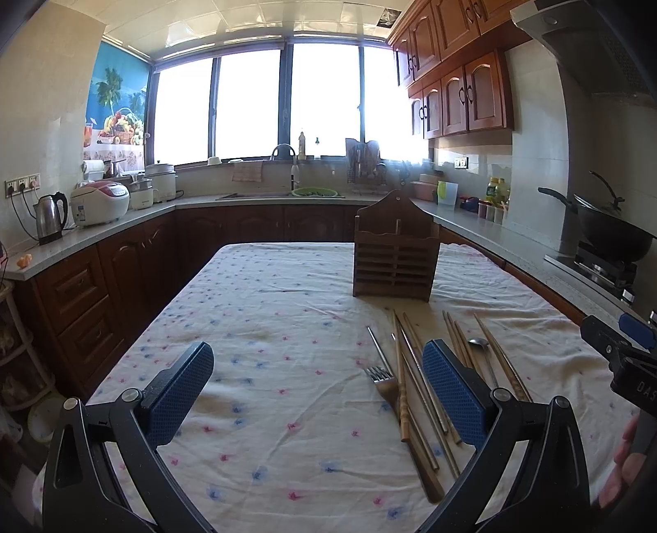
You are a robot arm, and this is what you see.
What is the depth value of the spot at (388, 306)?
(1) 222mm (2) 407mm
2
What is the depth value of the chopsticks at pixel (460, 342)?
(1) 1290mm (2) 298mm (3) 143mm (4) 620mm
2
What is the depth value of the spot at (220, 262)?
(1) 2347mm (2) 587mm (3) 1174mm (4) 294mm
2
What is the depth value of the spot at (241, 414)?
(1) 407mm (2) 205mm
2
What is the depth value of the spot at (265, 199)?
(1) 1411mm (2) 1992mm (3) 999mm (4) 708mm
1
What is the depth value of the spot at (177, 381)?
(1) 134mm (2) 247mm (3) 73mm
3
